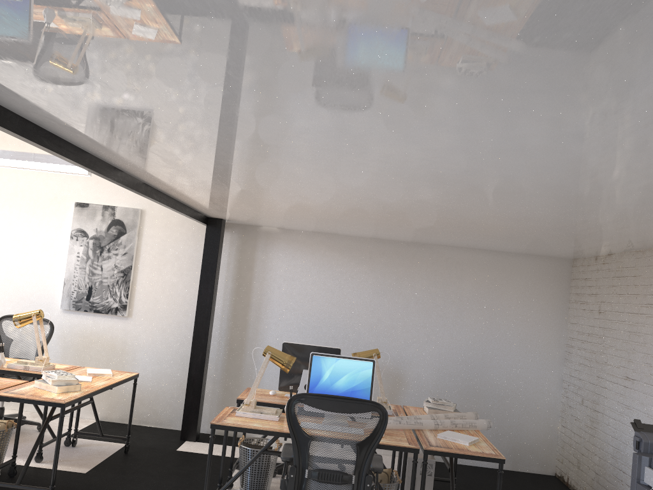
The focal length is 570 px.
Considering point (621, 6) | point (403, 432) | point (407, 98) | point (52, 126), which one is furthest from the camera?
point (403, 432)

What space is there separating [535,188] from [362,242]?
11.2ft

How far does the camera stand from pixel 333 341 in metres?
6.09

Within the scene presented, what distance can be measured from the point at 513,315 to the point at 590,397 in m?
1.12

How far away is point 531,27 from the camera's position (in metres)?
1.21

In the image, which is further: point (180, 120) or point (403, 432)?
point (403, 432)

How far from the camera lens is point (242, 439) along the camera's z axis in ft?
14.9

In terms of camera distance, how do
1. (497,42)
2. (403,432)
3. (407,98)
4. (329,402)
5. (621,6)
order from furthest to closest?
(403,432)
(329,402)
(407,98)
(497,42)
(621,6)

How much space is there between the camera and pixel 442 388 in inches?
237

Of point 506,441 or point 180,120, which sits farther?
point 506,441

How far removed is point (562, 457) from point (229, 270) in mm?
3977

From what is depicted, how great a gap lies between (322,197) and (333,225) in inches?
62.2

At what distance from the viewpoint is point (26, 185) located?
6.32 m

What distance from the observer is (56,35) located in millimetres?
1536

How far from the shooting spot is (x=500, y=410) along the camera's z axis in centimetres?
598

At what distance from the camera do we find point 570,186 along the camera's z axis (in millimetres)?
2662

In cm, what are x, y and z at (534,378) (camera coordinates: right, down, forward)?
(220, 132, 599)

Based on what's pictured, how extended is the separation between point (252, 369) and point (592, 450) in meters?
3.40

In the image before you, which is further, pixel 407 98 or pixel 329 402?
pixel 329 402

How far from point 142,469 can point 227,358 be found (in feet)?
5.19

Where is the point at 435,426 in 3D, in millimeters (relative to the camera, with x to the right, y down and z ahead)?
(802, 1274, 4171)

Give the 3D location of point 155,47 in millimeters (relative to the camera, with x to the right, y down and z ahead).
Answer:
(-467, -563, 1543)

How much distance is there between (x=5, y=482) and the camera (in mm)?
4175
